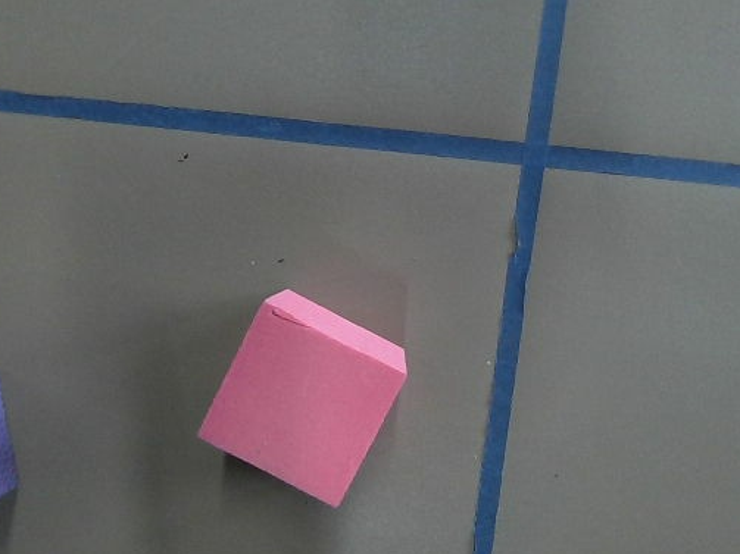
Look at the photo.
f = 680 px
Q: please estimate depth for the point at [730, 510]
Give it in inches.
A: 12.5
Q: How distant is the point at [726, 479] from the point at [467, 347] (inches)?
A: 5.3
Q: How far away from the viewer does the point at [124, 366] sit (inches)?
A: 12.7
Q: Estimate depth: the point at [430, 398]. Give it in inches.
A: 12.5
Q: I'd like to know the distance between the point at [552, 413] and the point at [730, 510]. Give it in inches.
A: 3.8
